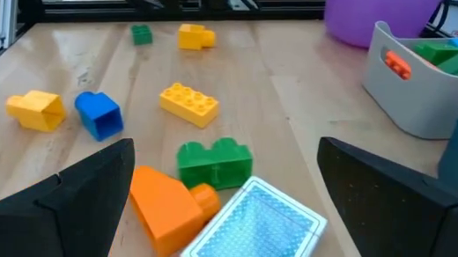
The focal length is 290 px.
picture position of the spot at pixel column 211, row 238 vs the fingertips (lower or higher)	lower
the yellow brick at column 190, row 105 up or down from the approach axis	down
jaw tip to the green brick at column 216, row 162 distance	13.3 cm
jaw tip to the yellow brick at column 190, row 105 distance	20.8 cm
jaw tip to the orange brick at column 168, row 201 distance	11.8 cm
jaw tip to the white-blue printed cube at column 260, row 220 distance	12.9 cm
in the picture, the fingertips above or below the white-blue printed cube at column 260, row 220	above
